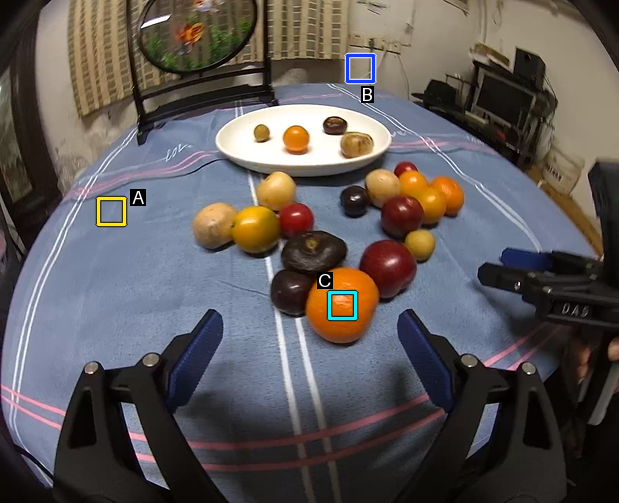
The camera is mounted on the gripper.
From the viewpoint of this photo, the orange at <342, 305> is 12.2cm away.
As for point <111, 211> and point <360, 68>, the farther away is point <360, 68>.
